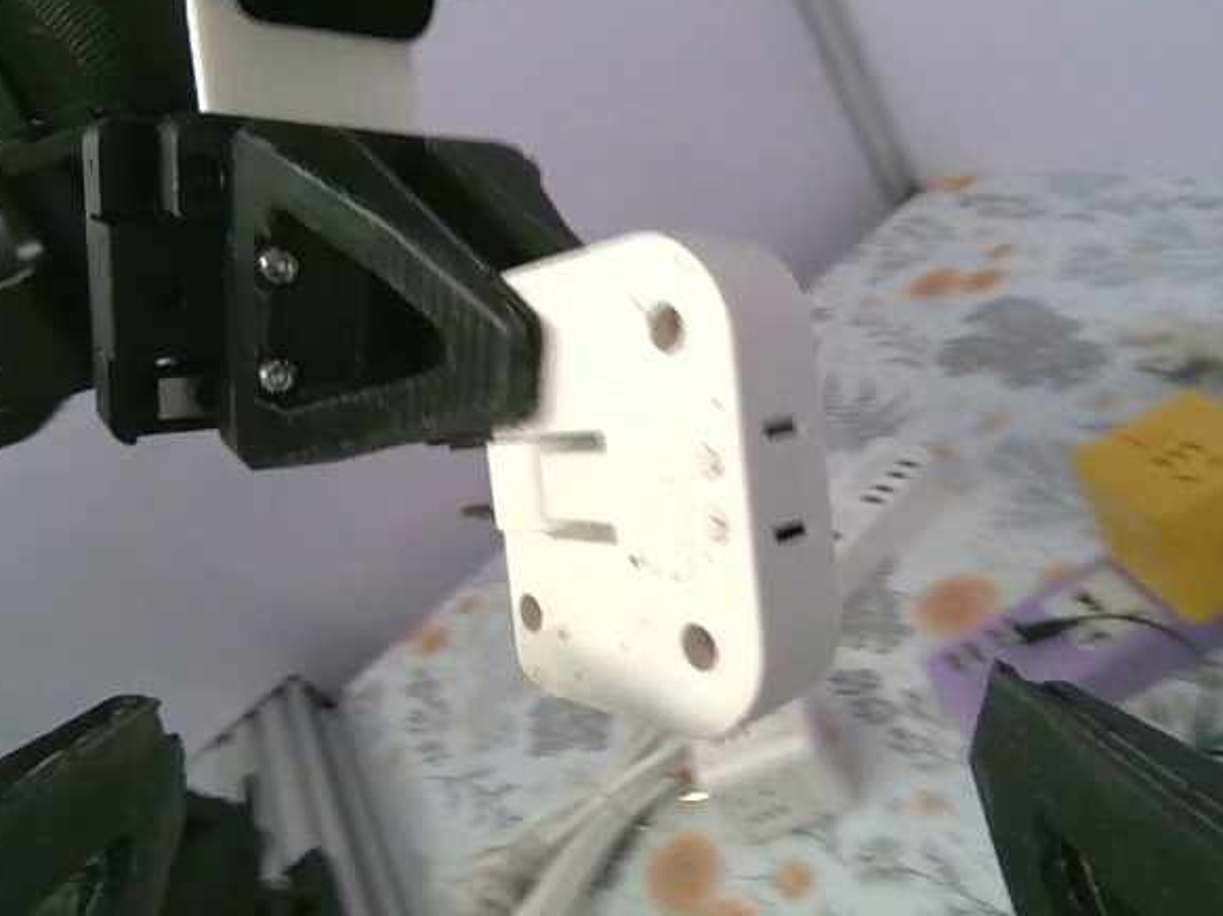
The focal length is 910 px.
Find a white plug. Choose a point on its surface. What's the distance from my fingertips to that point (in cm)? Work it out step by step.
Where the fingertips would meet: at (595, 740), depth ≈ 9.5 cm
White plug: at (662, 515), depth ≈ 11.4 cm
Ahead = object depth - fingertip depth = 11.4 - 9.5 = 1.9 cm
Right of the fingertips ≈ 0.9 cm
Down from the fingertips ≈ -2.2 cm
Distance = √(ahead² + right² + down²) = √(1.9² + 0.9² + (-2.2)²) = 3.0 cm
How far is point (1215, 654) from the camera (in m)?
0.382
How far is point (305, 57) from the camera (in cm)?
18.5
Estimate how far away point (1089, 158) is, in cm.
70.6
